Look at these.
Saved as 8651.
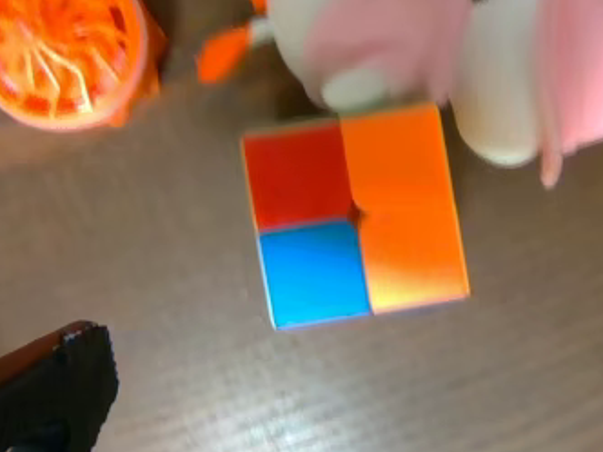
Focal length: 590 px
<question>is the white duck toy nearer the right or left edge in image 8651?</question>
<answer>Right.</answer>
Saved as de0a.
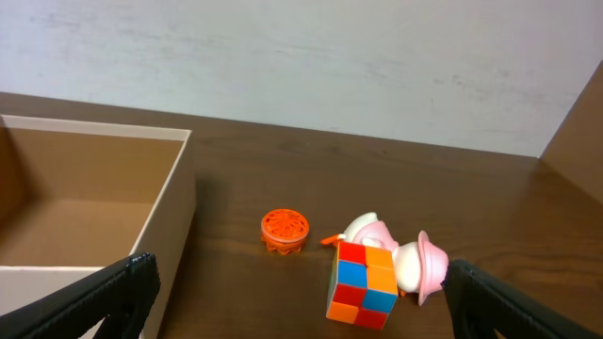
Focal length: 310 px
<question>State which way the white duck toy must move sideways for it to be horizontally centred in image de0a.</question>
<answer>Left.</answer>
